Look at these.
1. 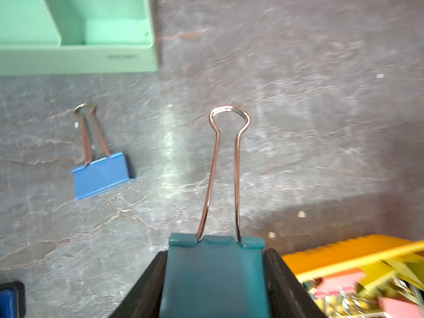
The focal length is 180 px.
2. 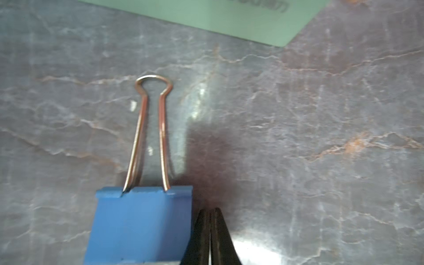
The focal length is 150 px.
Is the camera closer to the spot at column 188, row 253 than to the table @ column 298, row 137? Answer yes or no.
Yes.

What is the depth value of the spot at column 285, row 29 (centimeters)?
Its depth is about 8.7 cm.

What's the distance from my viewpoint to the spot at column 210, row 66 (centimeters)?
Close to 10.0 cm.

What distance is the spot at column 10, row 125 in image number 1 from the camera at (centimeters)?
Its depth is about 19.5 cm.

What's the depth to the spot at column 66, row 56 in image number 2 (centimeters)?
The camera is 9.4 cm from the spot at column 66, row 56 in image number 2.

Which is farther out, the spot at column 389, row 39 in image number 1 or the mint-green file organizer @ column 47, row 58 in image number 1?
My answer is the spot at column 389, row 39 in image number 1.

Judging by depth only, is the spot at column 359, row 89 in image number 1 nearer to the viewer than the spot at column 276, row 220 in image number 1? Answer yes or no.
No.

